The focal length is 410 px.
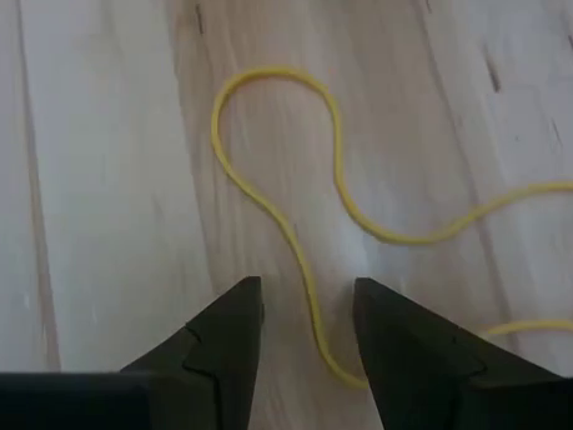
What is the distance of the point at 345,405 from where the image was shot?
0.104m

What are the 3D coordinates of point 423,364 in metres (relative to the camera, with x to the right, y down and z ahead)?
(0.023, 0.025, 0.069)

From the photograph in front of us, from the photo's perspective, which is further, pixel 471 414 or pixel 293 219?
pixel 293 219

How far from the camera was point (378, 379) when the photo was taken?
8.9 cm

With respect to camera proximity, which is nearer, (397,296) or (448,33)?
(397,296)

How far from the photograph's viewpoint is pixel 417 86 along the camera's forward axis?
0.391 feet

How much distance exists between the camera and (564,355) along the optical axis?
10.9cm

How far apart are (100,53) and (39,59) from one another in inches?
0.70

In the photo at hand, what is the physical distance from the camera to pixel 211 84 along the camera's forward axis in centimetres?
11.6

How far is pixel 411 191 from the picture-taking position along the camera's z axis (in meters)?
0.114

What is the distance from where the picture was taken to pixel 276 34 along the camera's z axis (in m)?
0.120

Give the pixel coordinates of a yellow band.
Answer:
(416,240)

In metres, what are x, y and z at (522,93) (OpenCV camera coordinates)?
(0.068, -0.035, 0.121)

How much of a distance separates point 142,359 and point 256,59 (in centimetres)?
8.9

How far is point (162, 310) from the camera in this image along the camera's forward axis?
0.345ft

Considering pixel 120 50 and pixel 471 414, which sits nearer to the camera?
pixel 471 414

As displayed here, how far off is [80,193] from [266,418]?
3.06 inches

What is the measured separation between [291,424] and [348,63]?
0.329 feet
